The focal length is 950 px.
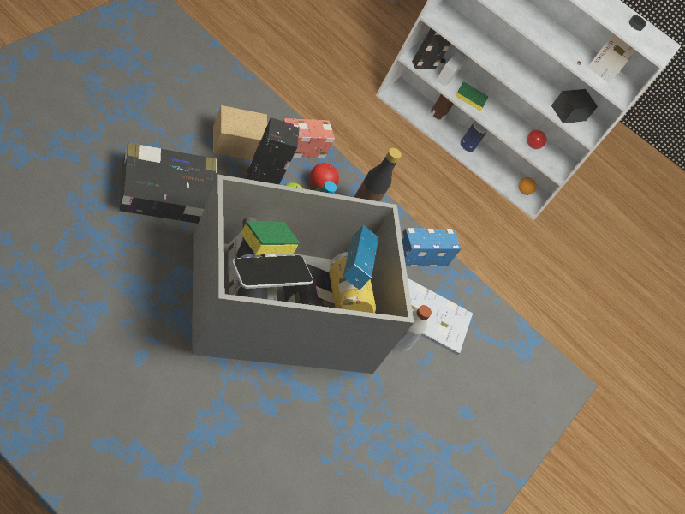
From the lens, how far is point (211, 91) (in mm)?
2376

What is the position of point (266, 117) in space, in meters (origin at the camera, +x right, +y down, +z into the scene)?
(-0.183, -0.336, 2.284)

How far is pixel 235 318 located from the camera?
1829 mm

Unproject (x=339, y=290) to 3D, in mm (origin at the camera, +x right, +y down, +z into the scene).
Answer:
(-6, 69, 1936)

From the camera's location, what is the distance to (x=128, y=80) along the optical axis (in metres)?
2.295

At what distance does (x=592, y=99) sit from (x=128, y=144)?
1905 mm

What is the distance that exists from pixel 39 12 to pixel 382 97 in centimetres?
131.6

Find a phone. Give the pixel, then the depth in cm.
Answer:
[271,271], 191.3 cm

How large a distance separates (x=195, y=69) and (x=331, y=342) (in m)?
0.870

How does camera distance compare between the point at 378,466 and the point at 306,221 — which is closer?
the point at 378,466

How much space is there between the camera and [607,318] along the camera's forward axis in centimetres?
351.6

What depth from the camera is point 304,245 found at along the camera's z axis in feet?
7.043

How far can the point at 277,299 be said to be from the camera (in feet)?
6.832

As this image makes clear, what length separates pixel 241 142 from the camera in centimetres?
223.7

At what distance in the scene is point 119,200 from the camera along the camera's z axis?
208.6cm

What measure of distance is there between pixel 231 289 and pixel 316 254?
25.4 centimetres

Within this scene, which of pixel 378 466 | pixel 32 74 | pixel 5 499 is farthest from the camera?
pixel 5 499

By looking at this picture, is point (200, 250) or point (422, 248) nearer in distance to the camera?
point (200, 250)
